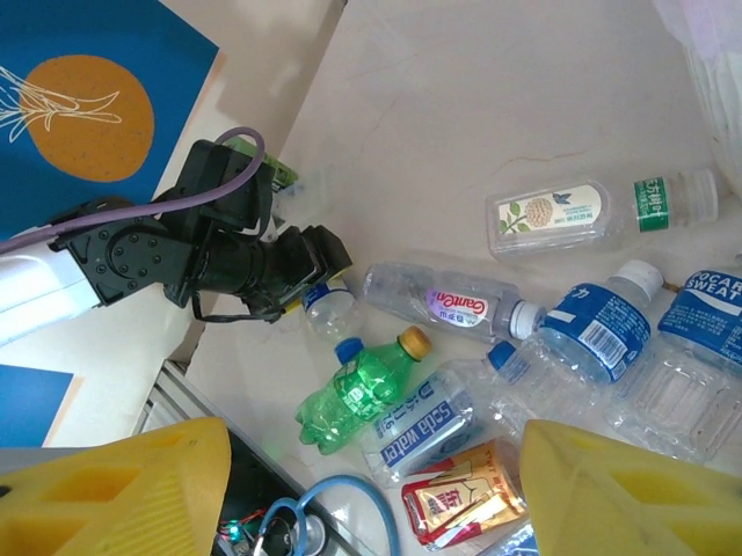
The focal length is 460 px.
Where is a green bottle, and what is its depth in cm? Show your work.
Location: (369, 382)
Opposite edges: (300, 440), (427, 337)
Apparent span = √((427 − 300)² + (440 − 337)²) = 164 px
Actual span ≈ 16.4 cm
Distance from the camera = focal length × actual span / apparent span = 460 × 16.4 / 164 = 46.0 cm
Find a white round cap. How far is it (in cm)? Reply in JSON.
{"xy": [638, 271], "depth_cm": 33.4}
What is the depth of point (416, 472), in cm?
37.7
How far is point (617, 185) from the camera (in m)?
0.389
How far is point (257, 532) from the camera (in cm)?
49.7
